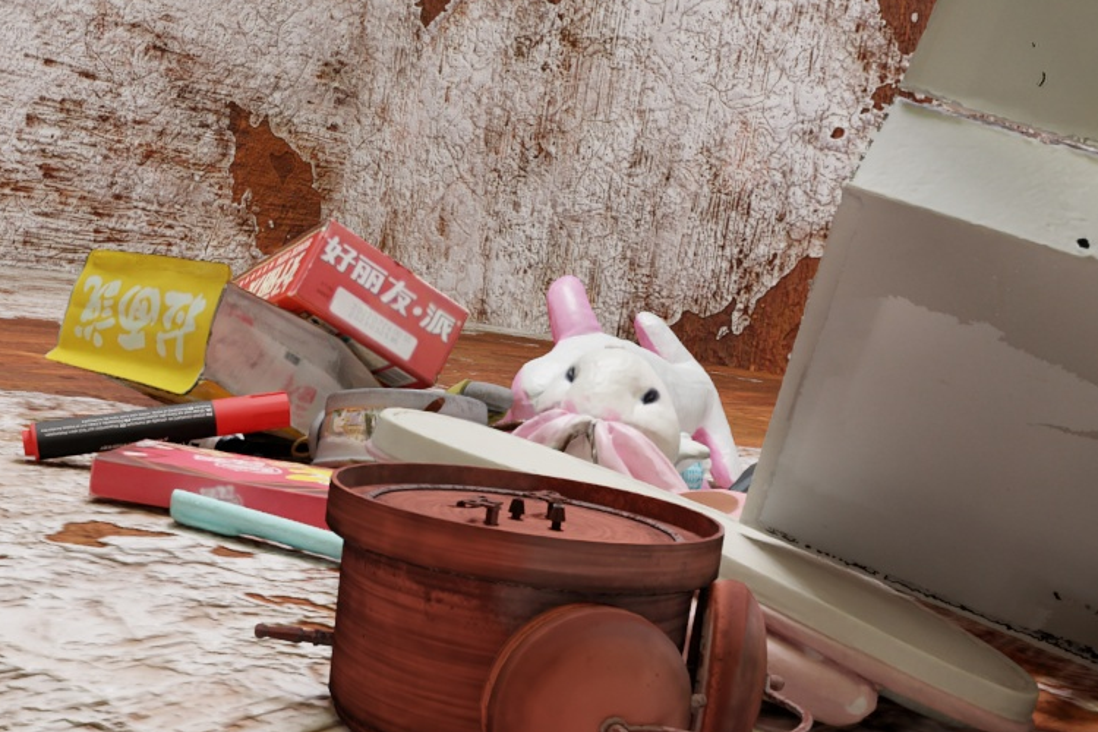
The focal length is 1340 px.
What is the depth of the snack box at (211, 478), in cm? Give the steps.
Edge pixels: (90, 468), (327, 497)
Actual size across the view ≈ 12.1 cm
Size in pixels = √((327 − 90)² + (497 − 468)²) = 239 px
Depth = focal length × actual size ÷ size in pixels = 1340 × 12.1 ÷ 239 = 67.8 cm
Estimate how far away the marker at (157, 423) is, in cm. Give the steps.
Edge pixels: (23, 443), (291, 409)
Actual size across the view ≈ 14.9 cm
Size in pixels = √((291 − 23)² + (443 − 409)²) = 270 px
Depth = focal length × actual size ÷ size in pixels = 1340 × 14.9 ÷ 270 = 73.9 cm
